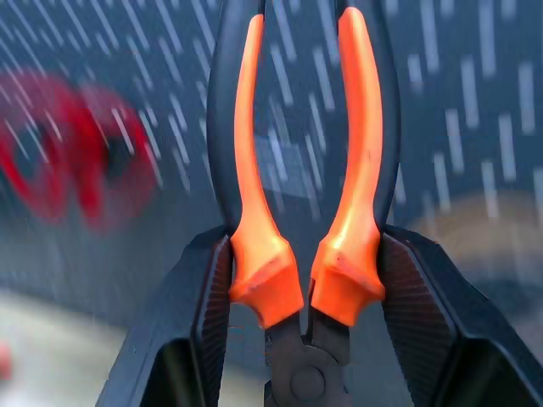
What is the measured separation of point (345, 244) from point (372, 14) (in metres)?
0.057

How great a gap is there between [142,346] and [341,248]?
4.8 cm

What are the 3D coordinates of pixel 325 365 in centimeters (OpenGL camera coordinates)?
(1.5, -4.1, -8.4)

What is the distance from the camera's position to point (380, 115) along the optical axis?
0.082m

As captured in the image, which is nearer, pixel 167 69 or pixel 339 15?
pixel 339 15

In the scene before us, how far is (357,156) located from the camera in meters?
0.085

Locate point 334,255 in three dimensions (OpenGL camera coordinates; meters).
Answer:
(0.016, -0.013, -0.081)

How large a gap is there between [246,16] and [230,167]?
3.7 centimetres

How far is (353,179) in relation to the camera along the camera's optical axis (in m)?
0.085

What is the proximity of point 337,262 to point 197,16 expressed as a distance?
0.142 m

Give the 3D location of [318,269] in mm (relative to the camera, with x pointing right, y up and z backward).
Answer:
(13, -17, -84)

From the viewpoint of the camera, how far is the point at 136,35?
17.9 cm

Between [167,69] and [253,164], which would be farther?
[167,69]

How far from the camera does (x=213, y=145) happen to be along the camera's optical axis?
0.084m

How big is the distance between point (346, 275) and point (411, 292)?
15 millimetres

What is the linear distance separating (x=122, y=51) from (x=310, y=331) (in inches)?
7.12

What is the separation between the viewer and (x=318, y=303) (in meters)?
0.083

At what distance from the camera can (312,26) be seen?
0.142m

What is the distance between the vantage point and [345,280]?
0.082m

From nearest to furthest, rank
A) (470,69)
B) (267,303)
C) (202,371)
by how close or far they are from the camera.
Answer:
(202,371) → (267,303) → (470,69)

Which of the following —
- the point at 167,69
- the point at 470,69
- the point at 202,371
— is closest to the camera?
the point at 202,371

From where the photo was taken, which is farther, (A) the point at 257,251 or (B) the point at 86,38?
(B) the point at 86,38

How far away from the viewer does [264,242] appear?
0.270ft
